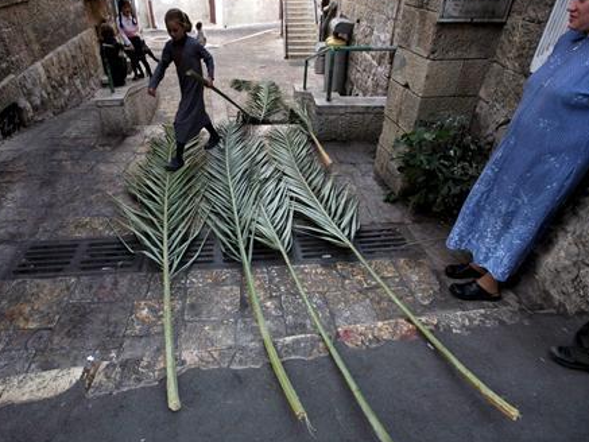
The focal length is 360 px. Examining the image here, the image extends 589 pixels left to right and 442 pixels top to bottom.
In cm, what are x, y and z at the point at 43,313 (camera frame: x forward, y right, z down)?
(224, -165, 60)

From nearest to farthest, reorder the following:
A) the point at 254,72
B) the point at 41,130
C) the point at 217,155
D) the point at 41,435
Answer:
the point at 41,435 → the point at 217,155 → the point at 41,130 → the point at 254,72

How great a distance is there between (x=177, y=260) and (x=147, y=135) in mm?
2897

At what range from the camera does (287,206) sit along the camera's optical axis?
3006 mm

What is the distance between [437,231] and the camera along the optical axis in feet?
10.7

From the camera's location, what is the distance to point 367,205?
359 centimetres

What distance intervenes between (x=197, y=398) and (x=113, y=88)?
14.8 ft

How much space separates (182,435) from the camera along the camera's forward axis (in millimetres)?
1618

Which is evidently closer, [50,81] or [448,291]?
[448,291]

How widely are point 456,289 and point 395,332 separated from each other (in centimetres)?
68

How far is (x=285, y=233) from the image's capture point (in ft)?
9.15

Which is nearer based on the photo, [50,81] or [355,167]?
[355,167]

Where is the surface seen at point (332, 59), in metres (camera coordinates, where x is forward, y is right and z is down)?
(4.33, 0.44, -1.95)

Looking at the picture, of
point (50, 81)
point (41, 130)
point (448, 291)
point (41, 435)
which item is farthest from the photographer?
point (50, 81)

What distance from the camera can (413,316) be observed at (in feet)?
7.27

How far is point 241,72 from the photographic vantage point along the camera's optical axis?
33.8 ft

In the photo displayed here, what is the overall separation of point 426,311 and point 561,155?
1.17 m

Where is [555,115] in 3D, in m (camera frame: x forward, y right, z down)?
(1.98, 1.33, -0.55)

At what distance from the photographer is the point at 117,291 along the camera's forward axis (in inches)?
96.3

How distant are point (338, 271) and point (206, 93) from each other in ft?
19.9

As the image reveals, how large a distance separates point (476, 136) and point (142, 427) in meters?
3.26

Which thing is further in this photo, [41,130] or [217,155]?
[41,130]

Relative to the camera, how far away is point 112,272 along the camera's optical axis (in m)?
2.60
